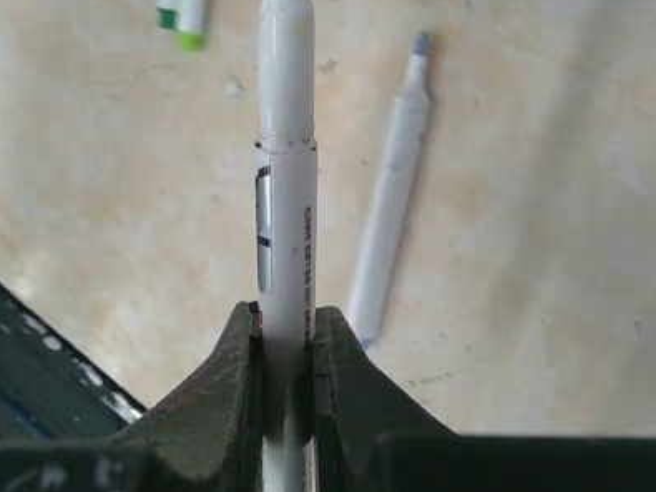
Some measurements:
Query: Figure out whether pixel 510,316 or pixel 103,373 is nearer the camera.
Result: Pixel 510,316.
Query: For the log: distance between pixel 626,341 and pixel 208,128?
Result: 6.7 inches.
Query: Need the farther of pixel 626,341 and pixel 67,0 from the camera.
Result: Pixel 67,0.
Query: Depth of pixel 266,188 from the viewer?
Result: 4.0 inches.
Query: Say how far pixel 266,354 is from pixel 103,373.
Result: 9.7 inches.
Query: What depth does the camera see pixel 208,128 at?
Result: 10.3 inches.
